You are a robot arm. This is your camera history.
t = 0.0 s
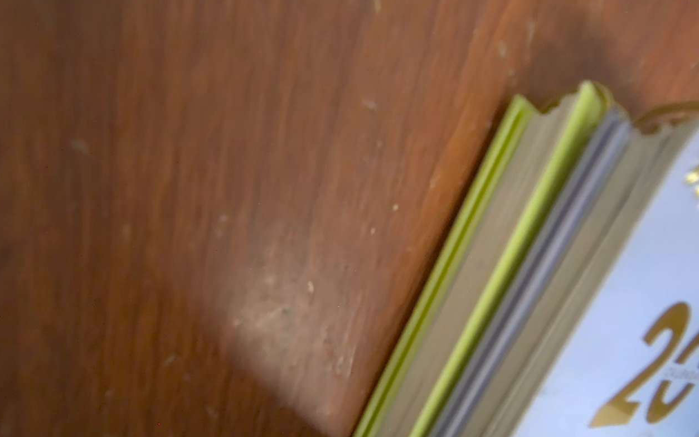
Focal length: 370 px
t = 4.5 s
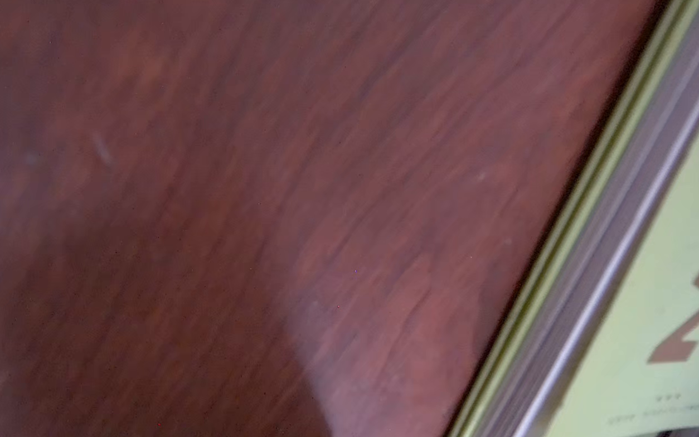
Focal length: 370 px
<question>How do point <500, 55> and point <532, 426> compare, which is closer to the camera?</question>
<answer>point <500, 55></answer>
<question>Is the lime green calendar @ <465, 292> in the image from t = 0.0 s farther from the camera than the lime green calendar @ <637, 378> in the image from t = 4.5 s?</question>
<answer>no</answer>
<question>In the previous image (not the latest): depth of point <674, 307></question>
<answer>101 mm</answer>
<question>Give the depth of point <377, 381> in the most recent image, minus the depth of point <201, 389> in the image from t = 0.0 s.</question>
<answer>24 mm</answer>
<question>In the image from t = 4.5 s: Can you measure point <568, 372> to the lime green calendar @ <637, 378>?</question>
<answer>34 mm</answer>
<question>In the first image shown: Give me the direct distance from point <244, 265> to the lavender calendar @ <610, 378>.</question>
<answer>98 mm</answer>
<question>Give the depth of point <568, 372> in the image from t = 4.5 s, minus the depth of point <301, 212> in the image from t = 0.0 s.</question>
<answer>35 mm</answer>
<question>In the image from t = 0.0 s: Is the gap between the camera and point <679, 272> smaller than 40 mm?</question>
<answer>no</answer>
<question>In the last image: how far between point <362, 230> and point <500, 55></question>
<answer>38 mm</answer>
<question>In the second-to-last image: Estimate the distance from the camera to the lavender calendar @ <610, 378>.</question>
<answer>98 mm</answer>
